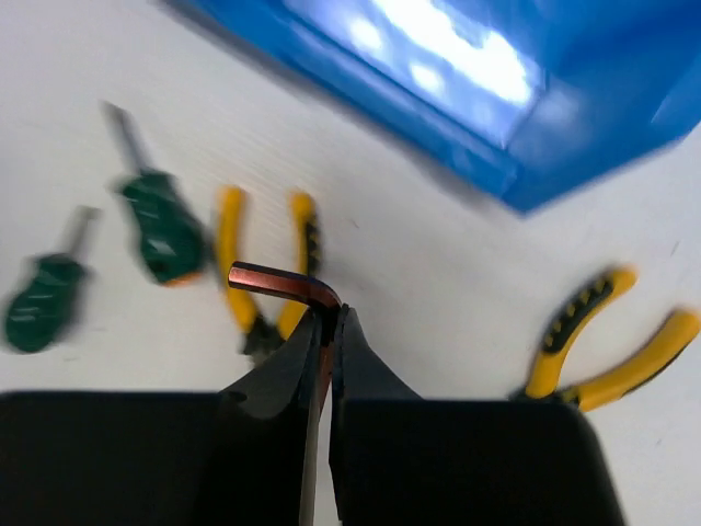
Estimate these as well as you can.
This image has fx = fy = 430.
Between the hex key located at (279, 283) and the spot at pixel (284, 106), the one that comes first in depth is the hex key located at (279, 283).
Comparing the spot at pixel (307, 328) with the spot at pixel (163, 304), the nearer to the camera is the spot at pixel (307, 328).
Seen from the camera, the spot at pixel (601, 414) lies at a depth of 251 mm.
